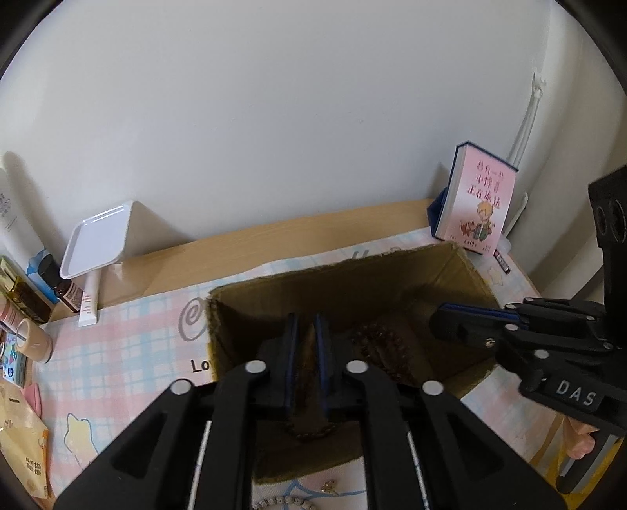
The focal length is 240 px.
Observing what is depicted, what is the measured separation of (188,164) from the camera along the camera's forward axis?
0.748 feet

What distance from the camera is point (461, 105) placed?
0.282 m

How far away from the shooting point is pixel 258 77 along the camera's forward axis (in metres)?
0.186

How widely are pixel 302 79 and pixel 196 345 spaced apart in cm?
29.3

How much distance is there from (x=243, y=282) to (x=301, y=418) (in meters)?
0.123

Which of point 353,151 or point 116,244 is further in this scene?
point 353,151

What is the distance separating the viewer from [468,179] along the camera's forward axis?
27.0cm

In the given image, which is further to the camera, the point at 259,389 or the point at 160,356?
the point at 160,356

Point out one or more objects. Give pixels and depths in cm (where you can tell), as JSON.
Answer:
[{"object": "open cardboard box", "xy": [250, 290], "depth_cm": 12.1}, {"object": "dark bead chain", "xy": [309, 431]}, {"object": "mat", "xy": [117, 341], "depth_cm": 18.6}]

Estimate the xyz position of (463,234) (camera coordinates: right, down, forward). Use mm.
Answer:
(221, -42, 298)

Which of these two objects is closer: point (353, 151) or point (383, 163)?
point (353, 151)

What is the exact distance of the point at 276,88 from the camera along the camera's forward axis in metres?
0.203

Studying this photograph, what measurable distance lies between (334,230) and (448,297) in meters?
0.187

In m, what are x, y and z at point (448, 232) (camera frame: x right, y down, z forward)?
(0.197, -0.044, 0.303)

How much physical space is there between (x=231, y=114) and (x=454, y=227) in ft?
1.048

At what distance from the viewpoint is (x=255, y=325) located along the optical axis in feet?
0.478

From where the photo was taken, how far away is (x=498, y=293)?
0.284 meters

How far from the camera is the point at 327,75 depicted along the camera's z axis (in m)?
0.206
